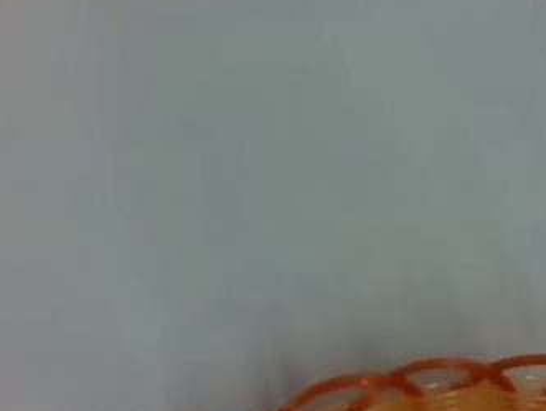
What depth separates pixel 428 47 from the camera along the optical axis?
1.081ft

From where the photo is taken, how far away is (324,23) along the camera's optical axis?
0.33m

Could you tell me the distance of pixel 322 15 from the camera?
0.33 metres

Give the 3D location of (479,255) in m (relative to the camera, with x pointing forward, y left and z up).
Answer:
(0.320, -0.065, -0.016)

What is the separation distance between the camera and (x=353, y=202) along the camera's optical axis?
0.32 meters

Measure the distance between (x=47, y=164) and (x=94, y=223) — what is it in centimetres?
2.5

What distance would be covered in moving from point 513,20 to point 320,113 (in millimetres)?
69

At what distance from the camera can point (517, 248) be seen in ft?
1.05

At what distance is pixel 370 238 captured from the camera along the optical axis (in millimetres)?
321

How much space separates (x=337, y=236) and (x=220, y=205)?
0.127ft

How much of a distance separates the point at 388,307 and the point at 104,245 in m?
0.09

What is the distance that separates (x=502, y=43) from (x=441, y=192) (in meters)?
0.05

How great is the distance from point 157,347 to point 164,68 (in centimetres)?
9.1

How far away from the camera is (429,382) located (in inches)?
12.39

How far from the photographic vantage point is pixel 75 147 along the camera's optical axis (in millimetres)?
327

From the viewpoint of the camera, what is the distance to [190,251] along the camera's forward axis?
0.32 meters

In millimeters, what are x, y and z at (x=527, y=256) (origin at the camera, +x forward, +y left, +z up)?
(319, -80, -16)

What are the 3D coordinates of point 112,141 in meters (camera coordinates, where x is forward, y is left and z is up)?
(0.327, 0.052, 0.021)
